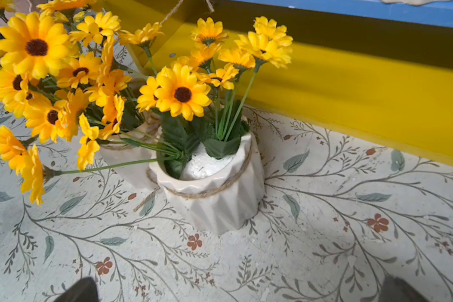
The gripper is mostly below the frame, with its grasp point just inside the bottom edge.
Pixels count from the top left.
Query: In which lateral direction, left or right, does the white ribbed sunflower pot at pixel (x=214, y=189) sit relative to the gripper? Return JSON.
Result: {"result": "left"}
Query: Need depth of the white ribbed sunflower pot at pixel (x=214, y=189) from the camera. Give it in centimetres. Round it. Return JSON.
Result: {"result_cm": 22}
